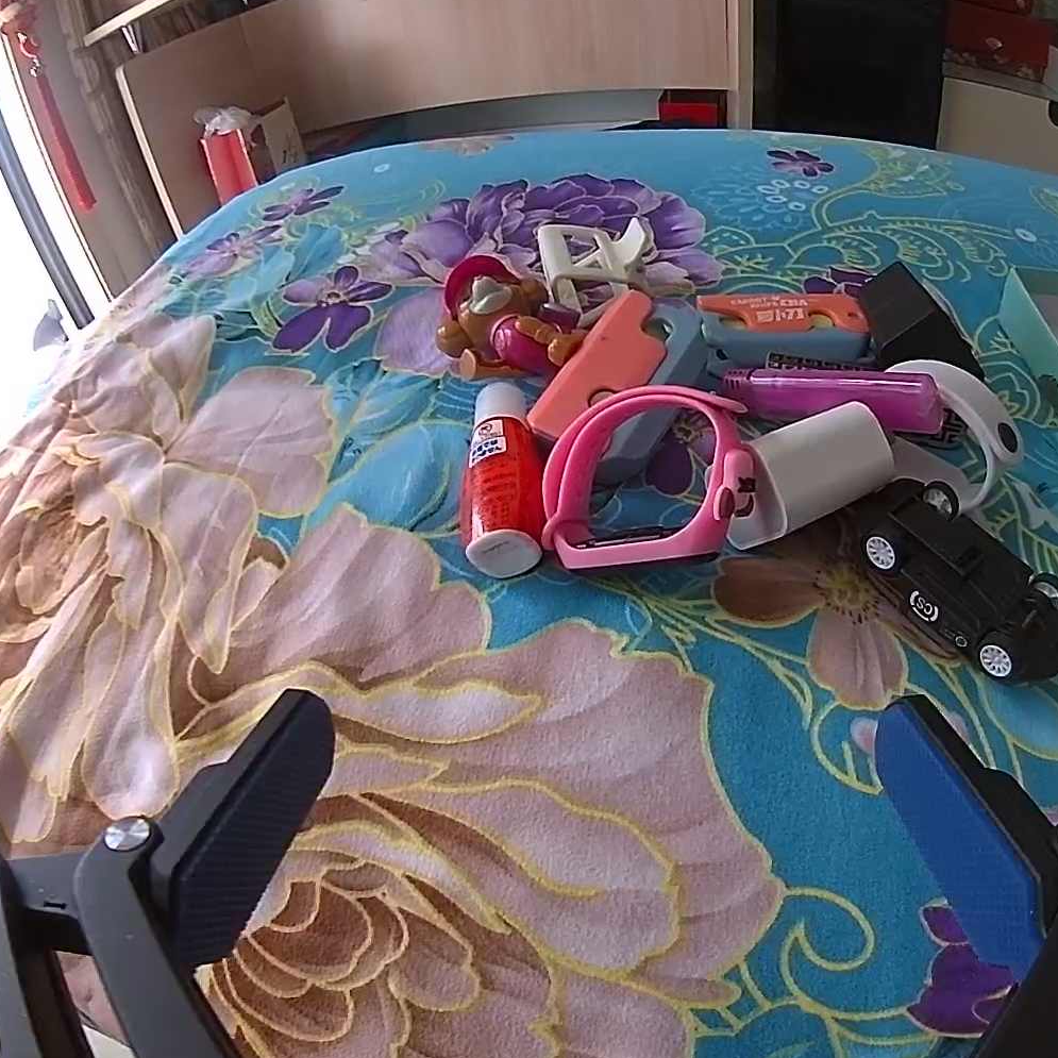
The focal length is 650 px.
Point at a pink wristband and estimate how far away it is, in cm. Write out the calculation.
Position in the image: (567, 481)
Opposite edges: (638, 387), (652, 562)
Apparent size = √((652 - 638)² + (562 - 387)²) = 176 px
Actual size ≈ 4.9 cm
Depth = focal length · actual size / apparent size = 650 · 4.9 / 176 = 18.1 cm
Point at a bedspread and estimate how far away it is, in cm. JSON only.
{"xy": [602, 870], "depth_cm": 13.7}
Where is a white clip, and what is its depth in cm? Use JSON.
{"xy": [615, 261], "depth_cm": 28.0}
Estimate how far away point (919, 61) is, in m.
0.956
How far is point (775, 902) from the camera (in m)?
0.128
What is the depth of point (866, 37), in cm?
95.0
